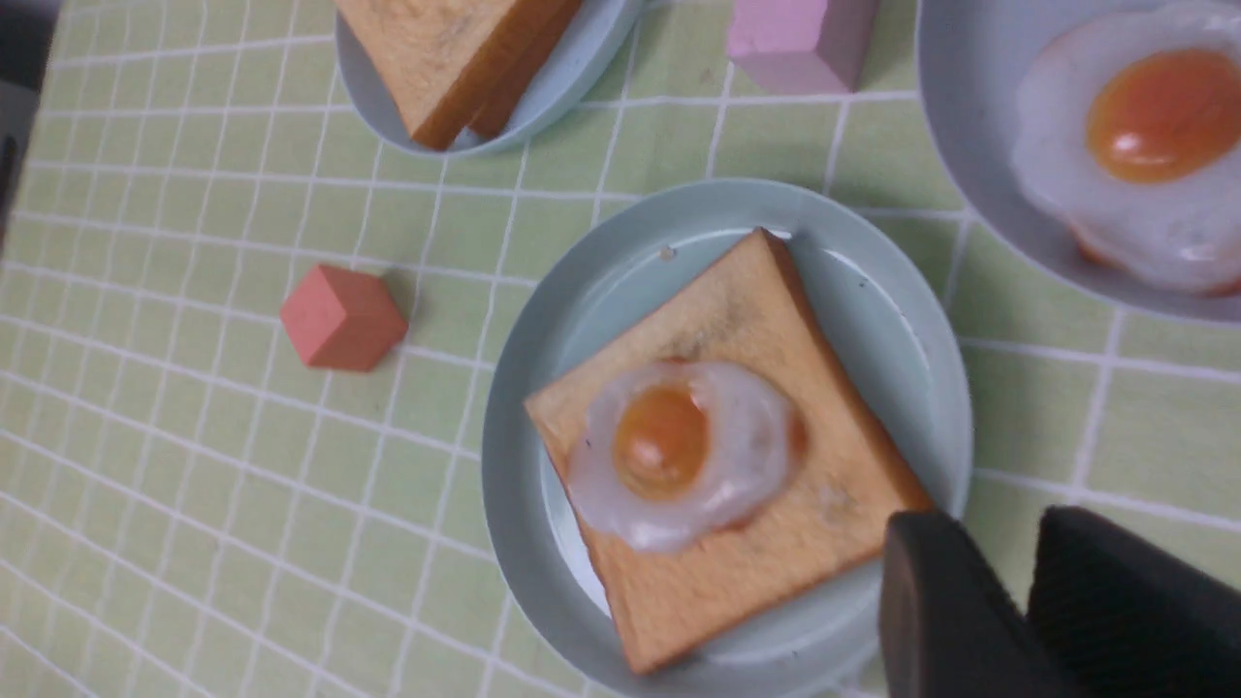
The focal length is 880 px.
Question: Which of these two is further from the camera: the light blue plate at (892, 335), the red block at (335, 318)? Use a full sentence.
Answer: Measured from the camera, the farther of the light blue plate at (892, 335) and the red block at (335, 318) is the red block.

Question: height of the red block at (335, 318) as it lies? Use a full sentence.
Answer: As it sits, the red block at (335, 318) is 0.035 meters tall.

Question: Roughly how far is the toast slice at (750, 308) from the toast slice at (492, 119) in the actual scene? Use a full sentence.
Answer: The distance of the toast slice at (750, 308) from the toast slice at (492, 119) is about 0.161 meters.

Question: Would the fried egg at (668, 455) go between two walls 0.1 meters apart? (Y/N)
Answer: Y

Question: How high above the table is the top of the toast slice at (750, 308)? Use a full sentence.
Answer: Measured up from the table, the highest point of the toast slice at (750, 308) is at 0.021 meters.

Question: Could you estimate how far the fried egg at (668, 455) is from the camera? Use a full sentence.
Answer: The depth of the fried egg at (668, 455) is 0.294 meters.

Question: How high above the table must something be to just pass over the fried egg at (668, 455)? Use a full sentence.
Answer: Measured up from the table, the highest point of the fried egg at (668, 455) is at 0.024 meters.

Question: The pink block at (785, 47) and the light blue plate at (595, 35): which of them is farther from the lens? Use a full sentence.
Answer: Of the pink block at (785, 47) and the light blue plate at (595, 35), the more remote from the camera is the light blue plate.

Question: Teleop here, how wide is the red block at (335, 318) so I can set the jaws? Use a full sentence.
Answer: The true width of the red block at (335, 318) is 0.053 meters.

